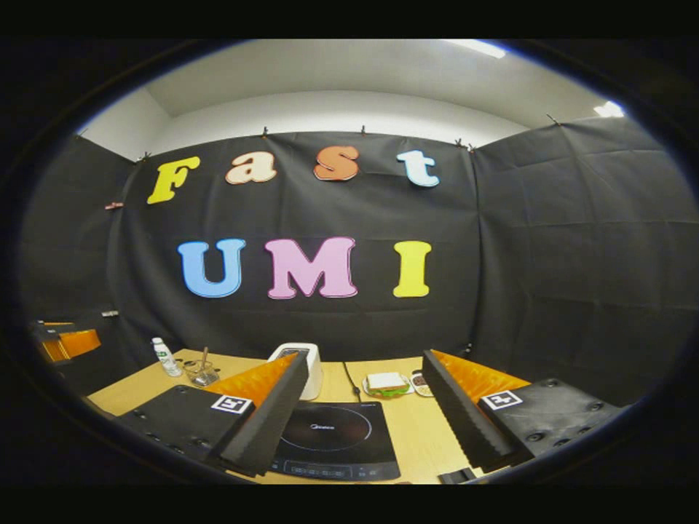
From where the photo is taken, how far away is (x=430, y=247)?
0.909 m

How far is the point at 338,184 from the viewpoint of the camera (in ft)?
2.936

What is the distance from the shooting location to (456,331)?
90.7 centimetres

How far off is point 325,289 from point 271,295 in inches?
9.00

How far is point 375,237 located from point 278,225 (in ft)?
1.316

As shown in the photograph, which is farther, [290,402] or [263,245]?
[263,245]

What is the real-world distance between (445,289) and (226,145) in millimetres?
1333

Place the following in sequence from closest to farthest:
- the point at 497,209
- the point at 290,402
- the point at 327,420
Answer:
the point at 290,402
the point at 327,420
the point at 497,209

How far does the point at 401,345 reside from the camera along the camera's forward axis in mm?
885

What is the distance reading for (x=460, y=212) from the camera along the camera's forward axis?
925 mm

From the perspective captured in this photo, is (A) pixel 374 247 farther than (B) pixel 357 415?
Yes

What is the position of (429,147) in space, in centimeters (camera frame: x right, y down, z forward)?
(40.4, -69.6, 93.5)

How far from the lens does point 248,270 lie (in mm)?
856

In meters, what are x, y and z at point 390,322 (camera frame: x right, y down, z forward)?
(0.172, 0.285, 0.887)

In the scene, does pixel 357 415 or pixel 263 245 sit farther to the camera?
pixel 263 245

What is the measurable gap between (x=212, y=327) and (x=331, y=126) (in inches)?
50.11

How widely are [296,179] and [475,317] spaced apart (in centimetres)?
110.0

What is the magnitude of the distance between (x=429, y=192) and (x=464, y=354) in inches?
36.27

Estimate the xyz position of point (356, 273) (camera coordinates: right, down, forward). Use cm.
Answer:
(2.7, 5.1, 88.3)

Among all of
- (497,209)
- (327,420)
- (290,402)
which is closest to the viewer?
(290,402)

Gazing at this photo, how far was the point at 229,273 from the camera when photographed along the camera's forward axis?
2.785 feet

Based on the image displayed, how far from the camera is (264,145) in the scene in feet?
2.862

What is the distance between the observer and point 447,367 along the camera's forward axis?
0.347ft
